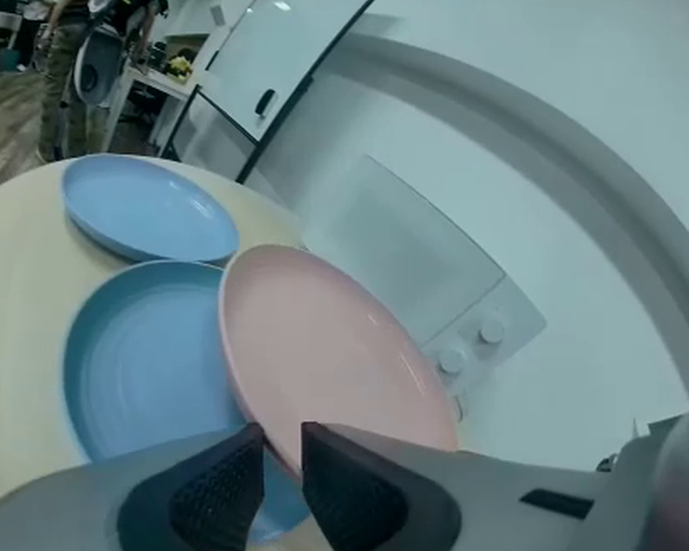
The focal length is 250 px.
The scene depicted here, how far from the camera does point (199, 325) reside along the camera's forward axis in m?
0.204

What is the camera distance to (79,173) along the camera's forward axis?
20.4cm

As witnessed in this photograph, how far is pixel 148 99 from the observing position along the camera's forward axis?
2000mm

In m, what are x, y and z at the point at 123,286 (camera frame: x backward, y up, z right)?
(-0.155, -0.005, -0.176)

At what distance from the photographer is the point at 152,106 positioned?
207.7cm

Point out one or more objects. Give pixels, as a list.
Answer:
- pink plate (331, 360)

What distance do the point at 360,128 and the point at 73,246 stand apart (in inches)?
44.50

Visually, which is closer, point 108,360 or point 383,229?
point 108,360

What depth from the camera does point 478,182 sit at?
31.62 inches

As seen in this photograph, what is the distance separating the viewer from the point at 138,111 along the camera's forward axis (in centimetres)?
202.5

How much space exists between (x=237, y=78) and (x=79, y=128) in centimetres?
184.9

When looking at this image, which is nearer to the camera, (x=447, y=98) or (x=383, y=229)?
(x=383, y=229)

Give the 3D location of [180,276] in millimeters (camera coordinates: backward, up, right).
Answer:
(-216, 2, -160)

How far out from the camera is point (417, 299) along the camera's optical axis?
44.2 cm

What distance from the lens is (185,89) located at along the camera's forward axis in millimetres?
1587

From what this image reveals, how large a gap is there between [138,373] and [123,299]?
67 mm

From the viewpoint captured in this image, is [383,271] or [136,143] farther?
[136,143]

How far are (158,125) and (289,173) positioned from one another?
2.148 metres
